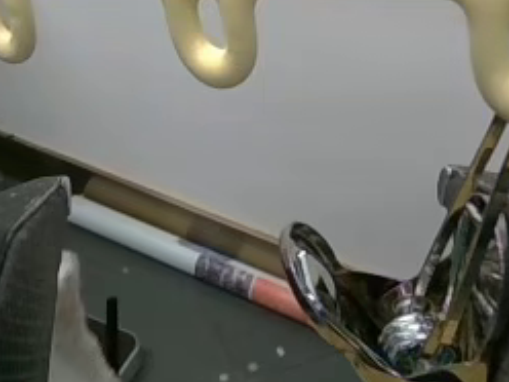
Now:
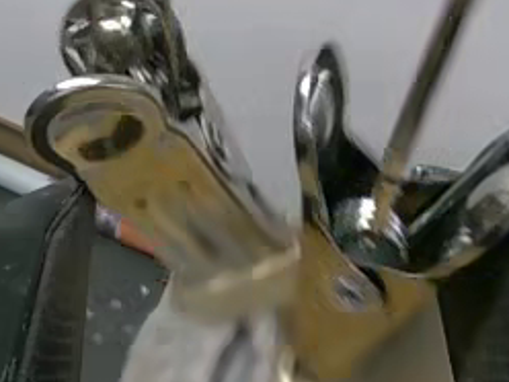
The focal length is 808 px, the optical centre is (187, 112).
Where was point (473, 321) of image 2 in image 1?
on the gripper
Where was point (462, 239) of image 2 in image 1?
on the gripper
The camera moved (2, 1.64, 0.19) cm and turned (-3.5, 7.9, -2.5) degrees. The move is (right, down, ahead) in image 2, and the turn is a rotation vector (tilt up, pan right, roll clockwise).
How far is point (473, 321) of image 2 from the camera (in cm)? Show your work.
In image 1: it moves with the camera, so can't triangulate
Depth ≈ 8.2 cm
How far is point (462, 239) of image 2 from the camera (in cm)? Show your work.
In image 1: it moves with the camera, so can't triangulate
Depth ≈ 8.1 cm
